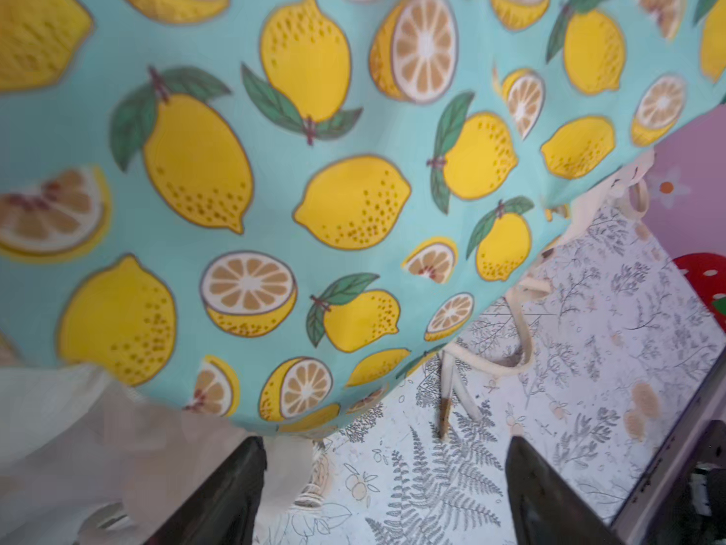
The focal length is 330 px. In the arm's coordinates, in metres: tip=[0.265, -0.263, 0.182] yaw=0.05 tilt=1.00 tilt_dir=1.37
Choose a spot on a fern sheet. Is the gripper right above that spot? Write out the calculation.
Fern sheet: pixel (616, 324)
Where the gripper would land: (308, 446)
Offset right in the picture ≈ 0.352 m
Offset up in the picture ≈ 0.120 m
Picture right, in the arm's axes = (cos(yaw), sin(yaw)) = (cos(0.05), sin(0.05)) = (0.999, 0.050)
Picture up, in the arm's axes = (-sin(yaw), cos(yaw)) = (-0.050, 0.999)
Move = offset right × picture right + offset up × picture up = 0.352 × (0.999, 0.050) + 0.120 × (-0.050, 0.999) = (0.346, 0.137) m
Goal = tip + move = (0.265, -0.263) + (0.346, 0.137) = (0.611, -0.126) m
Distance to move = √(0.346² + 0.137²) = 0.372 m
Lined up (within 0.02 m)? 0.372 ≥ 0.02, so no
